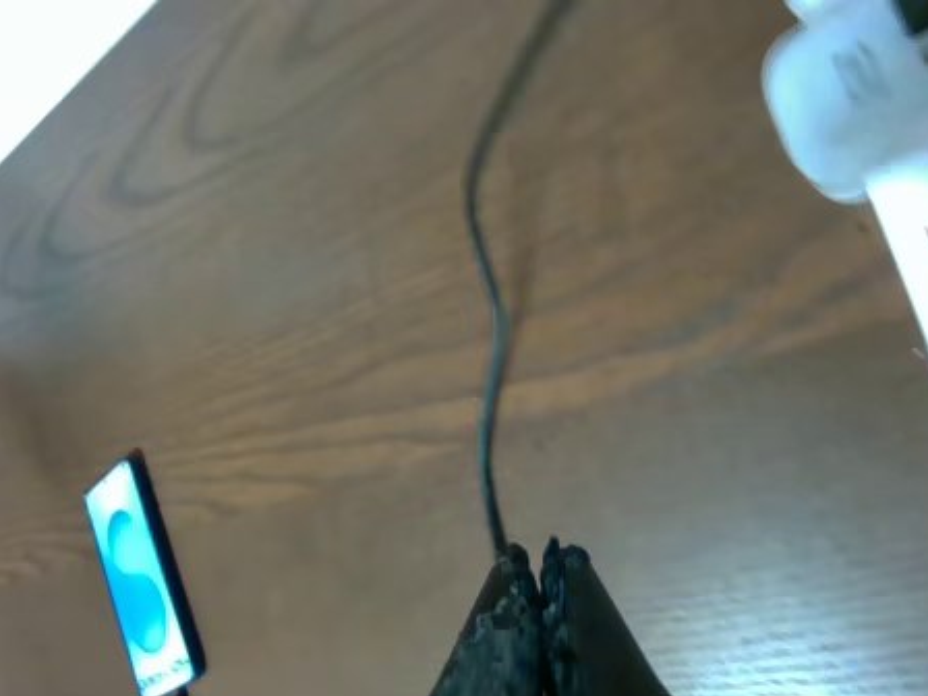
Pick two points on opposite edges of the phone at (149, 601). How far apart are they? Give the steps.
Actual span ≈ 15.5 cm
Edges: (109, 473), (176, 688)
Span in pixels = √((176 - 109)² + (688 - 473)²) = 225 px
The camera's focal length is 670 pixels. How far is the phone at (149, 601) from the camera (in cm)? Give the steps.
Depth = focal length · actual span / span in pixels = 670 · 15.5 / 225 = 46.2 cm
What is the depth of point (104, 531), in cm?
48.1
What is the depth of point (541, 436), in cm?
30.0
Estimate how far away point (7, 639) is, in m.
0.583
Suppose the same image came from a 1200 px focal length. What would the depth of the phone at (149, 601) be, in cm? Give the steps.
Depth = focal length · actual span / span in pixels = 1200 · 15.5 / 225 = 82.7 cm
